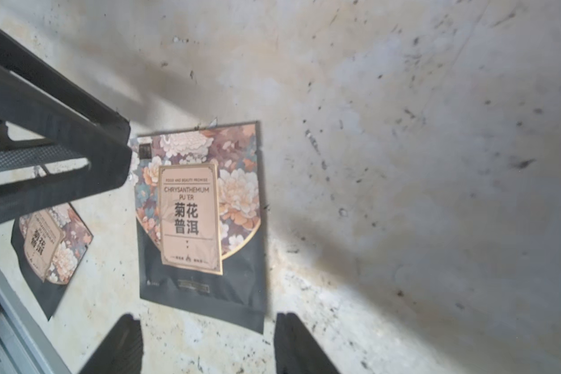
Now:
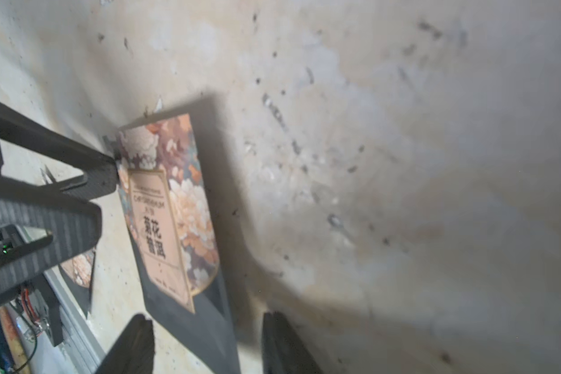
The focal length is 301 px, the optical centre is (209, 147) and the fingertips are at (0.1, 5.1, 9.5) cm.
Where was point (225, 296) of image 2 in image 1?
[255, 254]
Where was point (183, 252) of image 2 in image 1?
[221, 224]
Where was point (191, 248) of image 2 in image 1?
[231, 220]
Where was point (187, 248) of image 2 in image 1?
[226, 220]
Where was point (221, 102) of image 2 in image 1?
[272, 130]
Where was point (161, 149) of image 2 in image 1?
[215, 148]
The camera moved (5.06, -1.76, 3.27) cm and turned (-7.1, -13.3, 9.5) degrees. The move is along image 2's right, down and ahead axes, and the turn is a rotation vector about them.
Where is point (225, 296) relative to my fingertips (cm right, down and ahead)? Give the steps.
In image 1: (255, 254)
Lens distortion: small
Without the rotation = (255, 254) rotated by (7.1, 13.3, -9.5) degrees = (342, 204)
Shift in x = 342 - 225 = 117 px
Pixels from centre = 342 - 209 = 133 px
Depth = (focal length · move right - pixels from centre · move ahead) / shift = (301 · 5.06 - 133 · 3.27) / 117 = (1523.06 - 434.91) / 117 = 1088.15 / 117 = 9.3 cm
Right of the camera ≈ 0.5 cm
Down from the camera ≈ 4.2 cm
From the fingertips = (right, down, depth) - fingertips = (0.5, 4.2, 9.3) - (0.1, 5.1, 9.5) = (0.4, -0.9, -0.2) cm
Between the fingers? yes
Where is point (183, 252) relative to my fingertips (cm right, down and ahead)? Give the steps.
In image 1: (221, 224)
Lens distortion: small
Without the rotation = (221, 224) rotated by (7.1, 13.3, -9.5) degrees = (301, 179)
Shift in x = 301 - 183 = 118 px
Pixels from centre = 301 - 209 = 92 px
Depth = (focal length · move right - pixels from centre · move ahead) / shift = (301 · 5.06 - 92 · 3.27) / 118 = (1523.06 - 300.84) / 118 = 1222.22 / 118 = 10.4 cm
Right of the camera ≈ -0.9 cm
Down from the camera ≈ 3.3 cm
From the fingertips = (right, down, depth) - fingertips = (-0.9, 3.3, 10.4) - (0.1, 5.1, 9.5) = (-1.0, -1.8, 0.9) cm
Between the fingers? maybe
